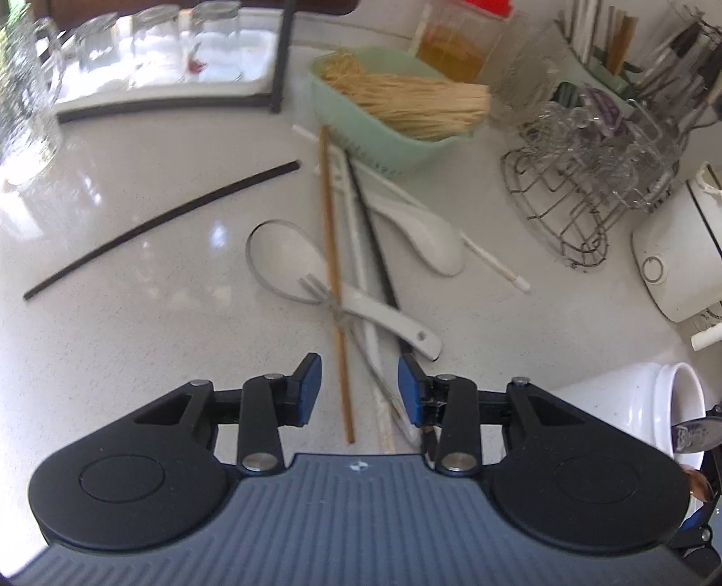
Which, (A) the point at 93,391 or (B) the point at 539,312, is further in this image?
(B) the point at 539,312

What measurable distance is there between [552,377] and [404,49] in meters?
0.434

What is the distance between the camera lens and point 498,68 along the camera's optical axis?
32.9cm

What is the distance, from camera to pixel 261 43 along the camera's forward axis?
31.9cm

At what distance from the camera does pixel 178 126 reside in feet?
0.813

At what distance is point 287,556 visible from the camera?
0.118 ft

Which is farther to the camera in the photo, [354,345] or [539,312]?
[539,312]

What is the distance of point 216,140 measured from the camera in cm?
25.1

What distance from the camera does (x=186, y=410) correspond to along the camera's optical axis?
7.2 cm

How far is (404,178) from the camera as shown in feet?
0.927

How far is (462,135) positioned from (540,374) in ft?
0.641

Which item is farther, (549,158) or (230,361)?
(549,158)

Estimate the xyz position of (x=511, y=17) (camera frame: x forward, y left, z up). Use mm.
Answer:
(271, -175, 310)

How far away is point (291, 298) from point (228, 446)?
0.097 meters

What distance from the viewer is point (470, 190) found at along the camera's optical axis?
30.3cm

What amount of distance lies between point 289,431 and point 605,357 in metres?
0.294

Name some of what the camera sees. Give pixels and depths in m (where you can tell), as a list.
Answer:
- wooden chopstick (333,280): 0.210 m
- round wire glass rack (581,199)
- long black chopstick (158,221): 0.205 m
- white ceramic soup spoon (289,257): 0.213 m
- pale green plastic basket (387,140): 0.222 m

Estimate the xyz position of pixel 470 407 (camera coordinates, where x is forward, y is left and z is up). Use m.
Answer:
(0.082, -0.029, -0.033)
